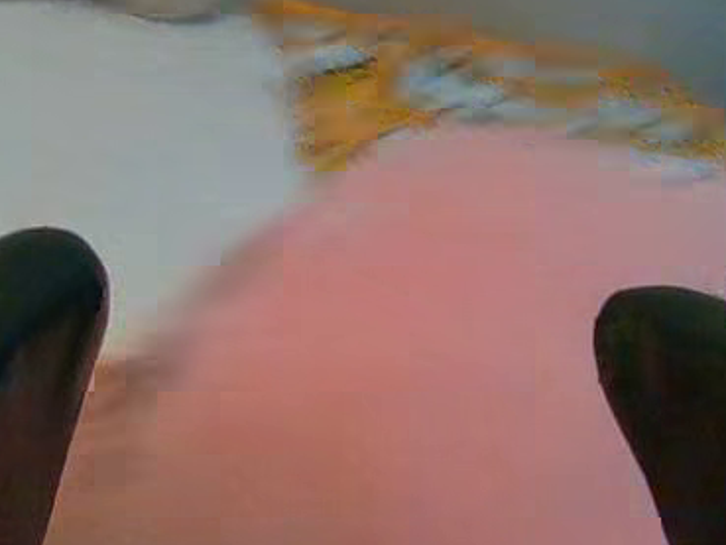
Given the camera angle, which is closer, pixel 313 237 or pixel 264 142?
pixel 313 237

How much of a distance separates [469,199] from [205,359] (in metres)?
0.14

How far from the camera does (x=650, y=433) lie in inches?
3.81

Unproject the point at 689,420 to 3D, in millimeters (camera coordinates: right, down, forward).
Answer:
(34, 16, 88)

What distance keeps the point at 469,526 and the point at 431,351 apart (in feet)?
0.19

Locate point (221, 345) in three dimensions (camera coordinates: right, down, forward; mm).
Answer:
(-47, 24, 261)

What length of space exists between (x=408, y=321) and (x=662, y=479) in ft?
0.57

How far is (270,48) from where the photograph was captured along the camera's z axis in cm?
108.0

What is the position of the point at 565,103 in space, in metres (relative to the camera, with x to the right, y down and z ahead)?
(0.275, -0.232, 1.110)

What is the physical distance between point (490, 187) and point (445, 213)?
0.109ft

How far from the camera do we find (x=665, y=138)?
1.06 m

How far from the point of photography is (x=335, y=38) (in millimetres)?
1172

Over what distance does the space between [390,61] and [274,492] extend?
0.89 meters

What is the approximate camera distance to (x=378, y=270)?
293 mm

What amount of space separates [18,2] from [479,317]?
975 millimetres

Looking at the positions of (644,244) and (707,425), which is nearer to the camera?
(707,425)

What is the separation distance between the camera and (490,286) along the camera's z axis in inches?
11.33

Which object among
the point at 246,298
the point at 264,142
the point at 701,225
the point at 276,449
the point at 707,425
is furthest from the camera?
the point at 264,142

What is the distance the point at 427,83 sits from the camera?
102.5cm

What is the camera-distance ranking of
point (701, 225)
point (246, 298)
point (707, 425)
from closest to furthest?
1. point (707, 425)
2. point (246, 298)
3. point (701, 225)

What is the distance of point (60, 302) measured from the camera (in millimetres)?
84

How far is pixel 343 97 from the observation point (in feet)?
2.95
